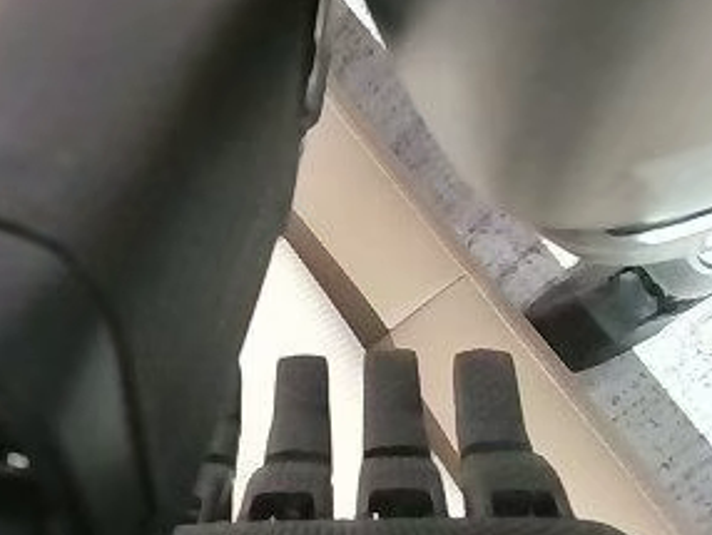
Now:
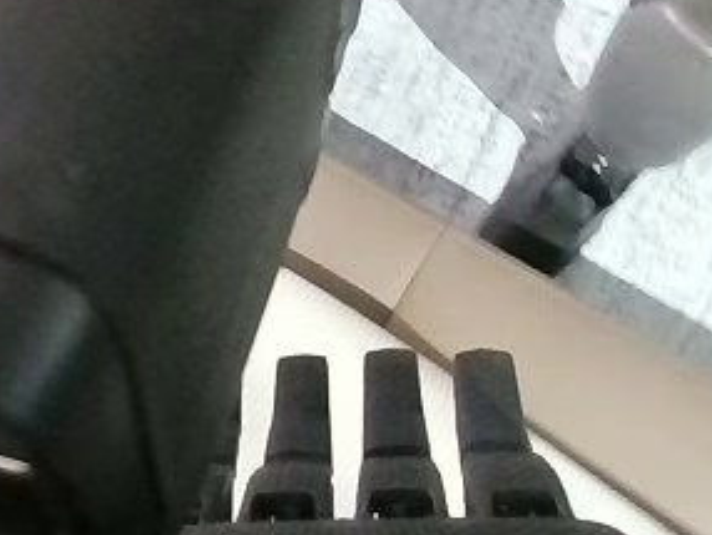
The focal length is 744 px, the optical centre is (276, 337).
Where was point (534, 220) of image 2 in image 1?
[595, 301]
